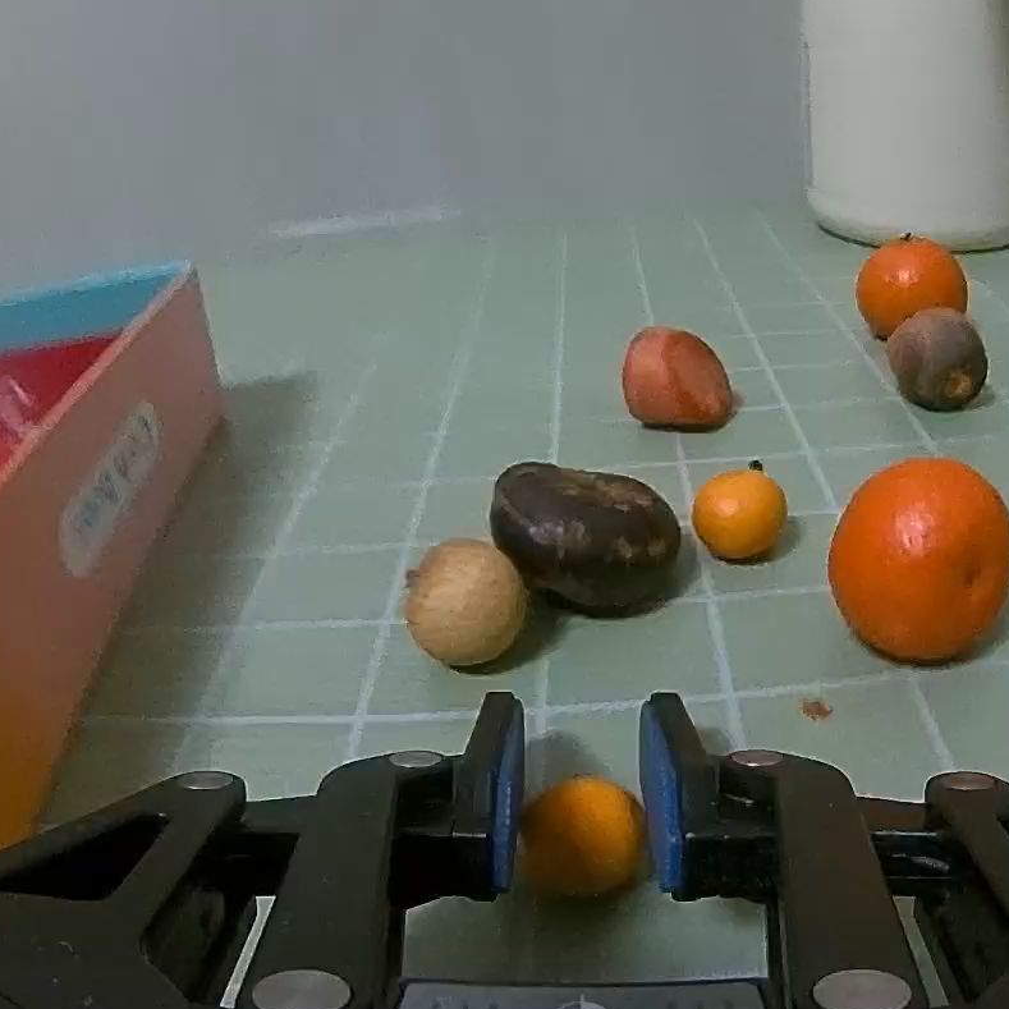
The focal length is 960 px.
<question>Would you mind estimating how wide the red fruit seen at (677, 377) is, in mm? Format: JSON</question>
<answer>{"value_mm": 35}</answer>
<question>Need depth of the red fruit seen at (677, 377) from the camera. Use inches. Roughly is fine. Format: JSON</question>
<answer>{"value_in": 11}</answer>
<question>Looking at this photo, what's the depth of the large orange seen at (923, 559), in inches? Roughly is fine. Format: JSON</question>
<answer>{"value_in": 7}</answer>
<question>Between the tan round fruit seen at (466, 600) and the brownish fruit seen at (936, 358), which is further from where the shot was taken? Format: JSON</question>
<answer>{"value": "brownish fruit"}</answer>
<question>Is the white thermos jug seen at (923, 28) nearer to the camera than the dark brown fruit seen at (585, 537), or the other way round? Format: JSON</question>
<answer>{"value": "dark brown fruit"}</answer>
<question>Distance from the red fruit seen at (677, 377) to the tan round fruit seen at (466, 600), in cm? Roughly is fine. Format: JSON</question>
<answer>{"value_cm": 12}</answer>
